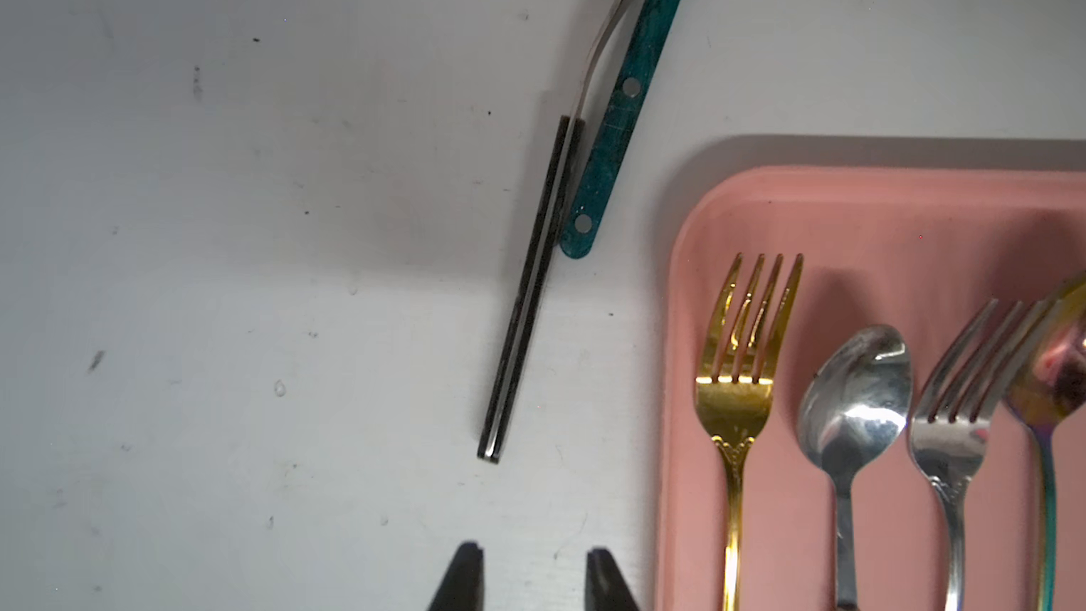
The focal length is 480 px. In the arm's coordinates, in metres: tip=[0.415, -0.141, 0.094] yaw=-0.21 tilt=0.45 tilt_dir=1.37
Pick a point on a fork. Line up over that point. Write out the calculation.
Fork: pixel (734, 385)
Spot straight below the gripper: (541, 434)
Gap right in the picture ≈ 0.068 m
Gap up in the picture ≈ 0.019 m
Picture right, in the arm's axes = (cos(yaw), sin(yaw)) = (cos(-0.21), sin(-0.21)) = (0.978, -0.208)
Picture up, in the arm's axes = (-sin(yaw), cos(yaw)) = (0.208, 0.978)
Move = gap right · picture right + gap up · picture up = 0.068 · (0.978, -0.208) + 0.019 · (0.208, 0.978) = (0.070, 0.004) m
New position = tip + move = (0.415, -0.141) + (0.070, 0.004) = (0.485, -0.137) m
Length of the move = √(0.070² + 0.004²) = 0.070 m
Lined up already (within 0.02 m)? 0.070 ≥ 0.02, so no
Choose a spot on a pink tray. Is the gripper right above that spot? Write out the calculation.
Pink tray: pixel (914, 243)
Spot straight below the gripper: (541, 434)
Gap right in the picture ≈ 0.131 m
Gap up in the picture ≈ 0.065 m
Picture right, in the arm's axes = (cos(yaw), sin(yaw)) = (cos(-0.21), sin(-0.21)) = (0.978, -0.208)
Picture up, in the arm's axes = (-sin(yaw), cos(yaw)) = (0.208, 0.978)
Move = gap right · picture right + gap up · picture up = 0.131 · (0.978, -0.208) + 0.065 · (0.208, 0.978) = (0.142, 0.036) m
New position = tip + move = (0.415, -0.141) + (0.142, 0.036) = (0.557, -0.105) m
Length of the move = √(0.142² + 0.036²) = 0.146 m
Lined up (within 0.02 m)? 0.146 ≥ 0.02, so no
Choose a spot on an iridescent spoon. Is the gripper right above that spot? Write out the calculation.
Iridescent spoon: pixel (1084, 347)
Spot straight below the gripper: (541, 434)
Gap right in the picture ≈ 0.171 m
Gap up in the picture ≈ 0.032 m
Picture right, in the arm's axes = (cos(yaw), sin(yaw)) = (cos(-0.21), sin(-0.21)) = (0.978, -0.208)
Picture up, in the arm's axes = (-sin(yaw), cos(yaw)) = (0.208, 0.978)
Move = gap right · picture right + gap up · picture up = 0.171 · (0.978, -0.208) + 0.032 · (0.208, 0.978) = (0.174, -0.004) m
New position = tip + move = (0.415, -0.141) + (0.174, -0.004) = (0.589, -0.145) m
Length of the move = √(0.174² + (-0.004)²) = 0.174 m
Lined up (within 0.02 m)? 0.174 ≥ 0.02, so no
